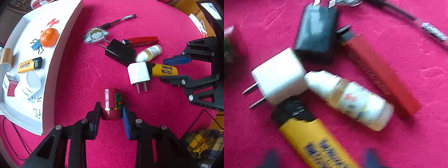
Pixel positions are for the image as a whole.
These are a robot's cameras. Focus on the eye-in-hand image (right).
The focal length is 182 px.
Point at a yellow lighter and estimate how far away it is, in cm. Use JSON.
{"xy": [322, 158], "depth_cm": 10.5}
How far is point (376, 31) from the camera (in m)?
0.14
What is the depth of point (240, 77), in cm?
13.1
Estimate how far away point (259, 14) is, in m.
0.14
